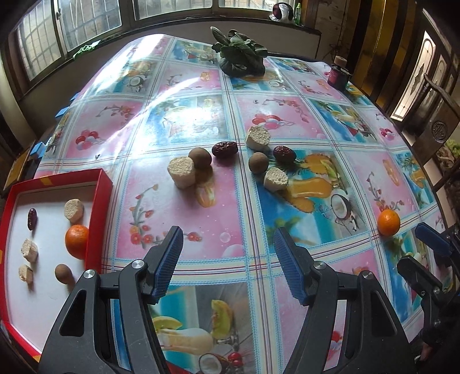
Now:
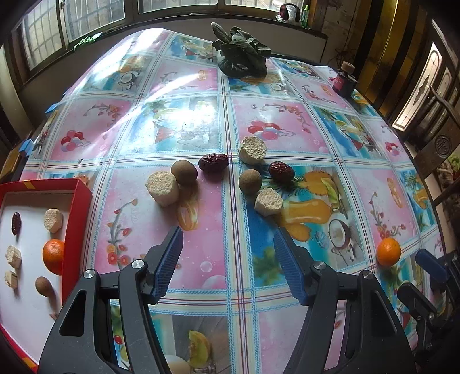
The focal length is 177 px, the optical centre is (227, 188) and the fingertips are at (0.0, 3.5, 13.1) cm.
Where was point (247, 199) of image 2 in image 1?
[256, 178]
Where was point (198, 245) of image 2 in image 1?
[216, 219]
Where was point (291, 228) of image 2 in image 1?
[297, 201]
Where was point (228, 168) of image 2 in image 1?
[238, 154]
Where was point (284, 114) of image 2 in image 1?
[284, 107]
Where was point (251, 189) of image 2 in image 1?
[259, 169]
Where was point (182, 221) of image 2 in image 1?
[201, 199]
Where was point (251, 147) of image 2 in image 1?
[257, 135]
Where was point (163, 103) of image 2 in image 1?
[172, 102]
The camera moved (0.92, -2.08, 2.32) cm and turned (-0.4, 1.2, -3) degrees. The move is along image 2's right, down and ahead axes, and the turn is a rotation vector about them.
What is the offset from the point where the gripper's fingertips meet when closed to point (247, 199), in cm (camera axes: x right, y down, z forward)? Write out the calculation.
Same point in image 1: (256, 178)
Lens distortion: small
With the camera's turn undone = (256, 178) rotated by (0.4, -1.2, 3) degrees = (253, 178)
Parallax in y = 178 - 199 = -21 px
Pixels from centre = 178 - 188 = -10 px
Depth = (focal length · move down - pixels from centre · move ahead) / parallax = (177 · (-2.08) - (-10) · 2.32) / (-21) = (-368.16 - (-23.2)) / (-21) = -344.96 / (-21) = 16.4 cm
Right of the camera = (x - centre x) · depth / focal length = (247 - 227) · 16.4 / 177 = 1.9 cm
Down from the camera = (y - centre y) · depth / focal length = (199 - 188) · 16.4 / 177 = 1.0 cm
Offset = (right, down, depth) - fingertips = (1.9, 1.0, 16.4) - (0.0, 3.5, 13.1) = (1.9, -2.5, 3.3) cm
Between the fingers? no
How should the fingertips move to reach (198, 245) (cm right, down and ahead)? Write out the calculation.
Same point in image 1: (216, 219)
Lens distortion: too large to triangulate
Depth ≈ 14.3 cm
Right of the camera ≈ -2.5 cm
Down from the camera ≈ 4.9 cm
Offset = (right, down, depth) - fingertips = (-2.5, 4.9, 14.3) - (0.0, 3.5, 13.1) = (-2.5, 1.4, 1.2) cm
Between the fingers? maybe
